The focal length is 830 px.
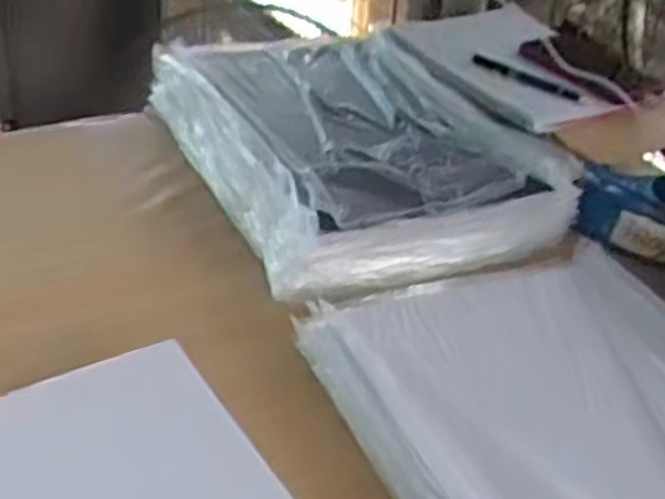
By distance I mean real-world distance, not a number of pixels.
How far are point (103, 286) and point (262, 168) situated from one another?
0.197 meters

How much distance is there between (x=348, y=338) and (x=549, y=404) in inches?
6.43

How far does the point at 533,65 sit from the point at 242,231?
43.8 cm

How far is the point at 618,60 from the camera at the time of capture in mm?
1099

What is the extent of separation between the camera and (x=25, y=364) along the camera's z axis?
0.740 meters

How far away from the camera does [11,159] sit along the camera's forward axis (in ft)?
3.004

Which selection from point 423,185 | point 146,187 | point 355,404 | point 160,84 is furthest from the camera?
point 160,84

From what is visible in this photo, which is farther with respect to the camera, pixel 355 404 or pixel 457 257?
pixel 457 257

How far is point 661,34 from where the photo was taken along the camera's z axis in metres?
1.017

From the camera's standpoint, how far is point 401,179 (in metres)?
0.826

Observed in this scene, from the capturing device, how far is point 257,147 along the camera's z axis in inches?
32.95

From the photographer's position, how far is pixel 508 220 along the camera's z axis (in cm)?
84.5

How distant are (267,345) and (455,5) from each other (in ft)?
2.475

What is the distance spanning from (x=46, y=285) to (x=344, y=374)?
13.18 inches

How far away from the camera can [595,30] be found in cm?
114.0

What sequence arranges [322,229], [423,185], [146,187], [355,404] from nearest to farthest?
[355,404] → [322,229] → [423,185] → [146,187]

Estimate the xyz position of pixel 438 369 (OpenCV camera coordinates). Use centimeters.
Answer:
(8.4, 9.5, 66.2)

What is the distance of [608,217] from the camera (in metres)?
0.865

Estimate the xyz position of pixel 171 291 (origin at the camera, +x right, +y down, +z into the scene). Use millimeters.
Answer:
(-159, 41, 808)

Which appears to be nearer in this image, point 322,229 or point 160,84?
point 322,229

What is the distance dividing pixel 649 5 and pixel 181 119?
1.939 feet

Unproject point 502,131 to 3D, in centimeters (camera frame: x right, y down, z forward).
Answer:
(18.1, -12.6, 89.5)

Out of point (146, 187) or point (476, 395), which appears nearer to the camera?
point (476, 395)
